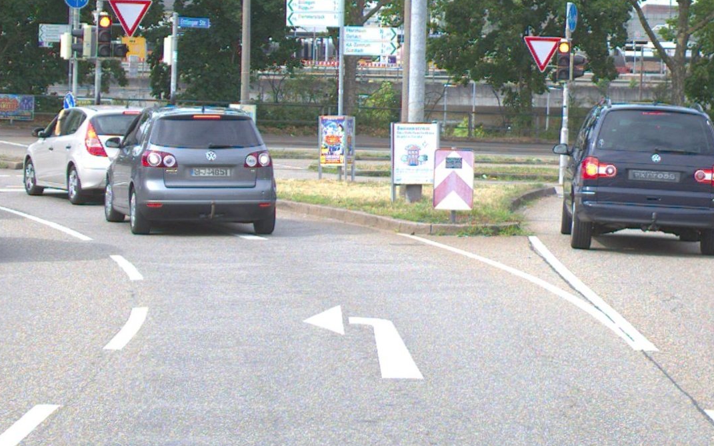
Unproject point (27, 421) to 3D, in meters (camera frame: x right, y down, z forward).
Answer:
(-1.59, 0.95, 11.13)

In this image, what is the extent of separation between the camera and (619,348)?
14951 millimetres

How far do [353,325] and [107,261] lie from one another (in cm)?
645

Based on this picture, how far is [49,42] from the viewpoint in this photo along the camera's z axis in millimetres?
67262

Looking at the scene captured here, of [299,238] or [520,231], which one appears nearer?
[299,238]

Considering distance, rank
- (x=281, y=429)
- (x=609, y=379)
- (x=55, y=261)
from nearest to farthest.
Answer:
(x=281, y=429) → (x=609, y=379) → (x=55, y=261)

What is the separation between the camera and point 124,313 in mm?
17024

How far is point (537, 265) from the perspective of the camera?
2305 centimetres

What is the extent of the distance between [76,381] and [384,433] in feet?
8.10

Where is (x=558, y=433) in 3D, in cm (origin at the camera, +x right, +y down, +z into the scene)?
(97, 101, 1104)

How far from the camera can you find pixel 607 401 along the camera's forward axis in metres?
12.4

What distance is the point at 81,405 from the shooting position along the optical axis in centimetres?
1176

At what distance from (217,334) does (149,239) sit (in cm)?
1006

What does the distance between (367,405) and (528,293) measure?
24.7 ft

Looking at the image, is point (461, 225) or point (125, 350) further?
point (461, 225)

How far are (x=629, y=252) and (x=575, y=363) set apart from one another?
11870 millimetres

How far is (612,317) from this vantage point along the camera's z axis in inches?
681

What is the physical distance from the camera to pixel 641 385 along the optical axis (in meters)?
13.0

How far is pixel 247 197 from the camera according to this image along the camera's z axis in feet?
89.5

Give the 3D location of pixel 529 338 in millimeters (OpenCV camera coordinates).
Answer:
(1182, 786, 15673)

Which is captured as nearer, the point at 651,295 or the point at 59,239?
the point at 651,295

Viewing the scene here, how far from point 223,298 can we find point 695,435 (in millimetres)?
7901

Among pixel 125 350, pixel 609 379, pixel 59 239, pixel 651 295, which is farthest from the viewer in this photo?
pixel 59 239
